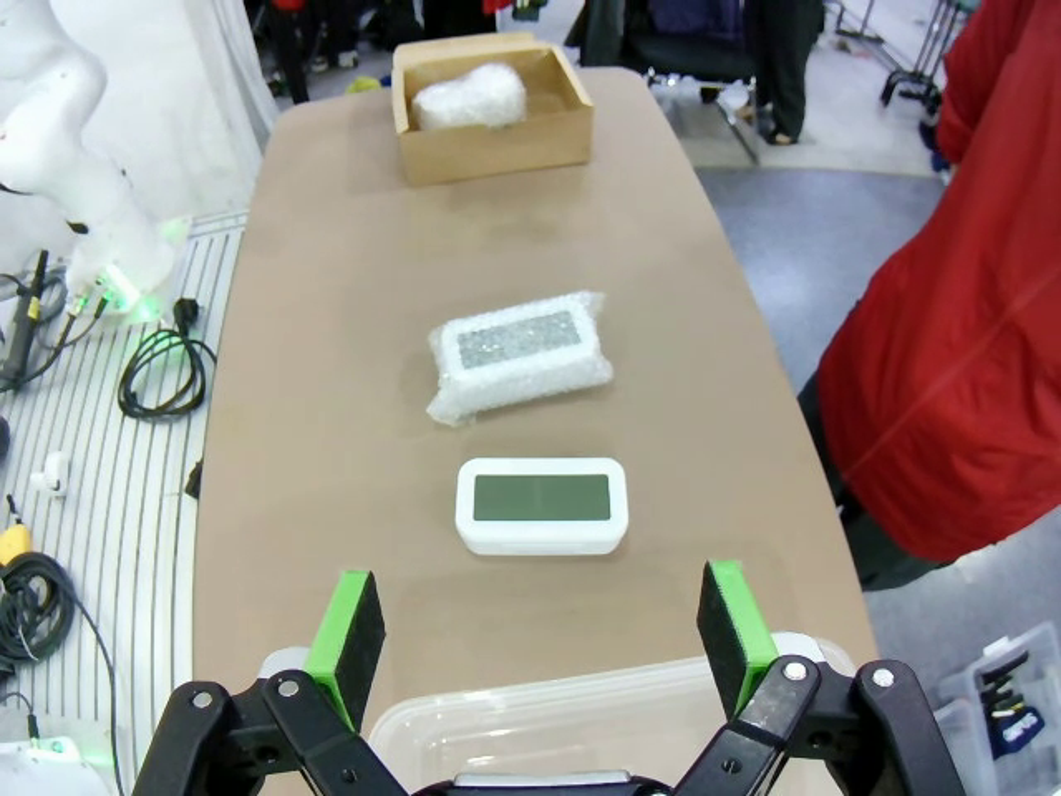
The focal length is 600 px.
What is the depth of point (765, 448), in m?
0.545
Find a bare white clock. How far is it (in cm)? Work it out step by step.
Location: (544, 503)
Endpoints: (456, 506), (627, 506)
Size in pixels = 627 - 456 = 171 px
Actual size: about 13.5 cm
Depth = focal length * actual size / size in pixels = 600 * 13.5 / 171 = 47.4 cm
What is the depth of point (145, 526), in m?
0.645
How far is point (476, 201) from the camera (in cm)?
71.8
